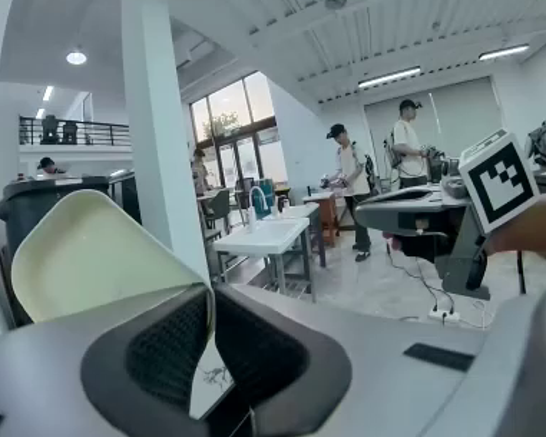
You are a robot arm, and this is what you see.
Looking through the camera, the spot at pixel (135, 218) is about 47.0 in away.
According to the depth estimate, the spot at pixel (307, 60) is 118.1 in from the camera.
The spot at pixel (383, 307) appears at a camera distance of 71.8 in.
